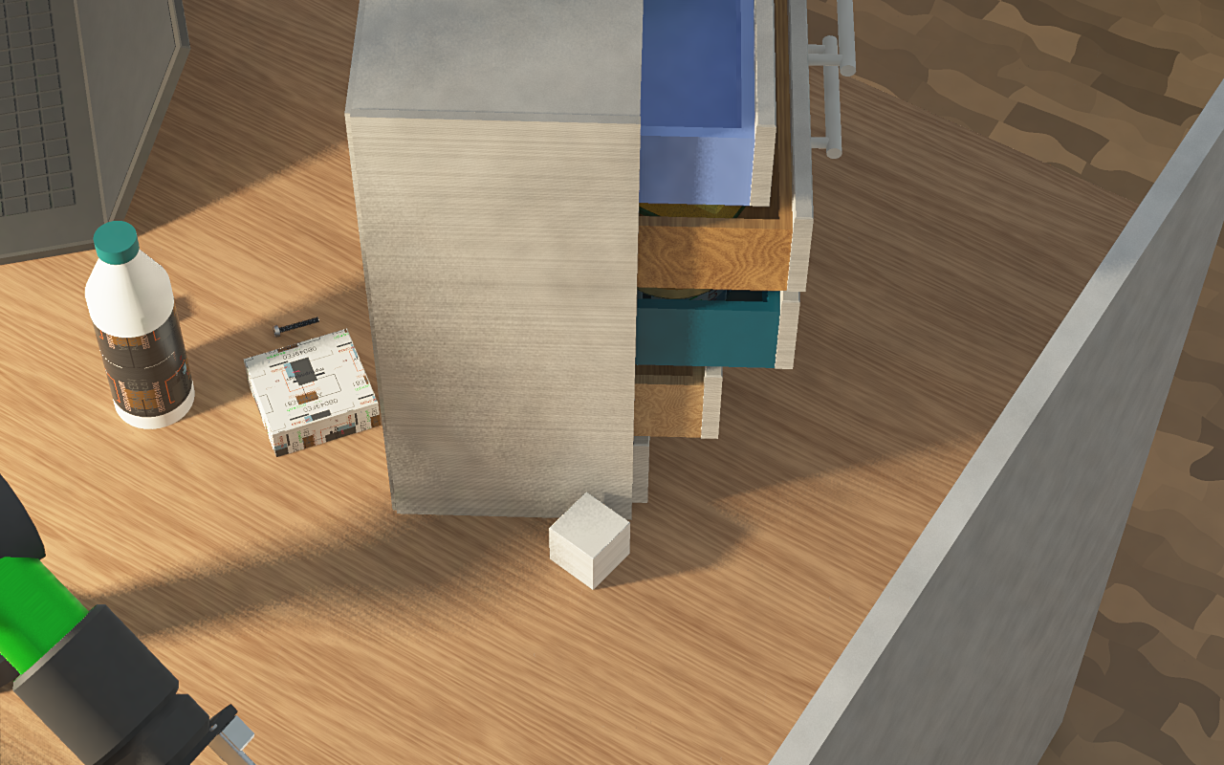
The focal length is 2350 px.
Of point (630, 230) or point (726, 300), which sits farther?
point (726, 300)

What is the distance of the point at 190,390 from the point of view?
5.835 feet

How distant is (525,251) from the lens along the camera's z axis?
148.8 cm

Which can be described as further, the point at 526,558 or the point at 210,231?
the point at 210,231

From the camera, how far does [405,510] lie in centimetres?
172.5

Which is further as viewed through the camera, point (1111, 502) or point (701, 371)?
point (1111, 502)

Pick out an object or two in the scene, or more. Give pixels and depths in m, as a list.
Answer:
- bolt (294, 326): 1.827 m
- bottle (138, 331): 1.682 m

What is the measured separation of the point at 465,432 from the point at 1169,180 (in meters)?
0.524

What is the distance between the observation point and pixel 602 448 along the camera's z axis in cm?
165.7

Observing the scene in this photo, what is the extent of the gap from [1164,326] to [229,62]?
0.812 metres

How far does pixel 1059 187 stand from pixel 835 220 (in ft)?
0.621

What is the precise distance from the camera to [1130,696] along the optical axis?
2.569 metres

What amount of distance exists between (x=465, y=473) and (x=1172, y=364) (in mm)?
679

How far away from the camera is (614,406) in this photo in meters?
1.617

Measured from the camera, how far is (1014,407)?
1.525 metres

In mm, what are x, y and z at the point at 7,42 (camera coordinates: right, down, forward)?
(-516, -290, 2004)

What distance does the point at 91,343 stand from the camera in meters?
1.823

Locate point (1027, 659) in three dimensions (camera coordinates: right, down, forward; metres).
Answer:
(0.361, 0.241, 2.043)
